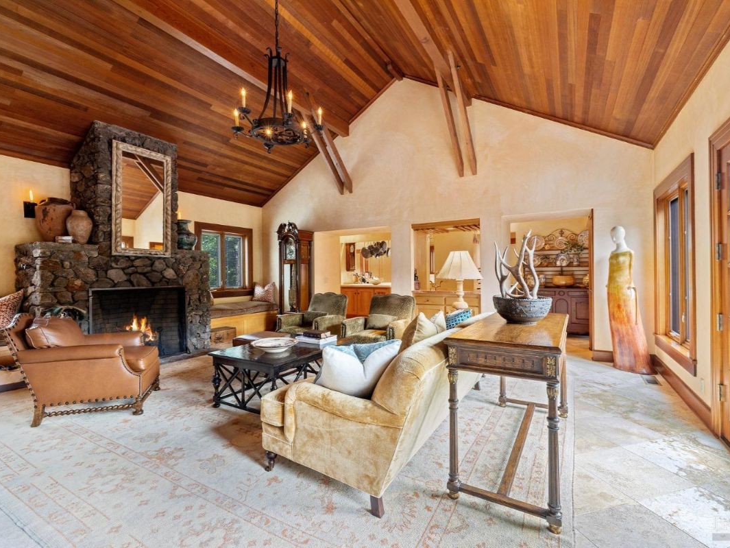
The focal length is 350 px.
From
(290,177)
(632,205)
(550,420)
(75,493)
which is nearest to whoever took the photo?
(550,420)

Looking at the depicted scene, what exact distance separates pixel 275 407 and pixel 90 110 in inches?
179

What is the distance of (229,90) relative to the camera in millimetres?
4867

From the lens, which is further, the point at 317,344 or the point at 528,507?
the point at 317,344

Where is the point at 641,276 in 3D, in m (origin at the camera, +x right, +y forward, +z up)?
(3.47, 4.24, -0.03)

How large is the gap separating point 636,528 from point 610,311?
3106 mm

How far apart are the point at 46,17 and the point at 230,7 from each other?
1.65 m

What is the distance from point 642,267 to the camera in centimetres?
424

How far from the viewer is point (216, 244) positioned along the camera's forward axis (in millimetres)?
6852

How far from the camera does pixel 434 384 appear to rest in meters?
1.79

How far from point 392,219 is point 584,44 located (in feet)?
12.0

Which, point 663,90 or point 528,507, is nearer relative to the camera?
point 528,507

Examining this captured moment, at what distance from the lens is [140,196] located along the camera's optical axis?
479 cm

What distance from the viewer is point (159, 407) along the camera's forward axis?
3.11m

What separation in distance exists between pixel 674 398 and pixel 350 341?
3.21m

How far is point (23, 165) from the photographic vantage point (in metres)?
4.45

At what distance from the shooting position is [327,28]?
4337 mm

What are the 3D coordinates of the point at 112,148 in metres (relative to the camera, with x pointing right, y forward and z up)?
(-3.21, 4.50, 1.60)

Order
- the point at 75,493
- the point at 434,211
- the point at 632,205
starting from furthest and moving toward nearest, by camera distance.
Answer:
the point at 434,211 → the point at 632,205 → the point at 75,493

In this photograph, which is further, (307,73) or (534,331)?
(307,73)

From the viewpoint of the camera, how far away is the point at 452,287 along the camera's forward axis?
7799mm

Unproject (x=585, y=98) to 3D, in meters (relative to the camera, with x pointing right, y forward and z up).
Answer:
(2.42, 3.72, 1.92)

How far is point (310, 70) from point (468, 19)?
8.41 ft
